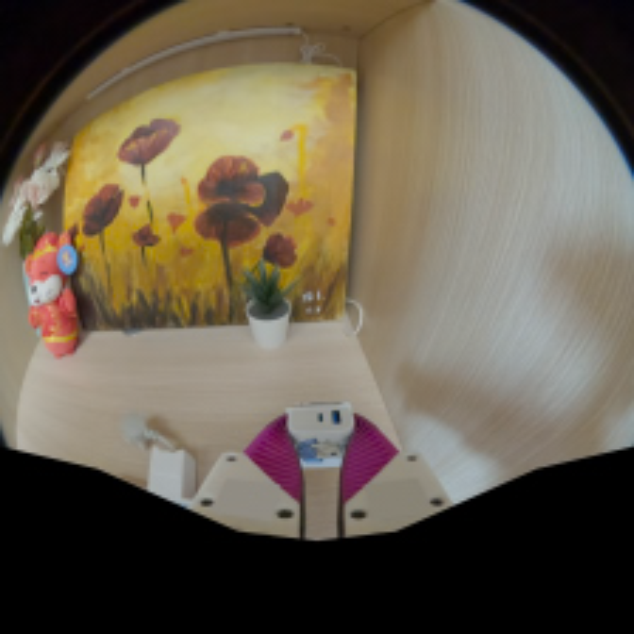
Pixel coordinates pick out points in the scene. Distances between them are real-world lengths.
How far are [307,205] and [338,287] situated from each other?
126 millimetres

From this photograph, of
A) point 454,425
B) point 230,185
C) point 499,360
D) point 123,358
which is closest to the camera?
point 499,360

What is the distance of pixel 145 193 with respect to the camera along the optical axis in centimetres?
24.3

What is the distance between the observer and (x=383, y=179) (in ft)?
0.776

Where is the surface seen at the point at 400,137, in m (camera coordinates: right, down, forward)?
(0.081, -0.175, 0.184)

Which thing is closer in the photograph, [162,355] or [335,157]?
[335,157]

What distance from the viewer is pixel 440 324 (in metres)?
0.175

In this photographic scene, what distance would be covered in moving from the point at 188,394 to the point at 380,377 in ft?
0.779

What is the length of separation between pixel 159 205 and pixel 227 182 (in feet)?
0.330

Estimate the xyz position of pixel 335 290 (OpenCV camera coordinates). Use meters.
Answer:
(0.026, -0.038, 0.360)

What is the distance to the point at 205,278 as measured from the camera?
1.040 feet

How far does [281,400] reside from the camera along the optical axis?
0.274 metres

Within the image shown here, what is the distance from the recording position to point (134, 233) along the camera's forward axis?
10.38 inches

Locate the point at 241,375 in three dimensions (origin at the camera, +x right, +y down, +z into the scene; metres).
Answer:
(-0.096, 0.074, 0.298)

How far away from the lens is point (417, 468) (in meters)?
0.085

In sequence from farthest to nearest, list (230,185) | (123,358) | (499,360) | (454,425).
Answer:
(123,358) → (230,185) → (454,425) → (499,360)

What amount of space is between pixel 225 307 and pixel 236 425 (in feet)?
0.567

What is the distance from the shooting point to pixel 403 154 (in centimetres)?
18.8

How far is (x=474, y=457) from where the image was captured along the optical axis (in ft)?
0.405

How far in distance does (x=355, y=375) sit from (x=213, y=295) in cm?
22.4

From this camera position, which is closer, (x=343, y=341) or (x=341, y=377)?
(x=341, y=377)

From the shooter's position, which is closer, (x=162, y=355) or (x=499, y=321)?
(x=499, y=321)

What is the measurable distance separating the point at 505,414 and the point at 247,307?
11.74 inches
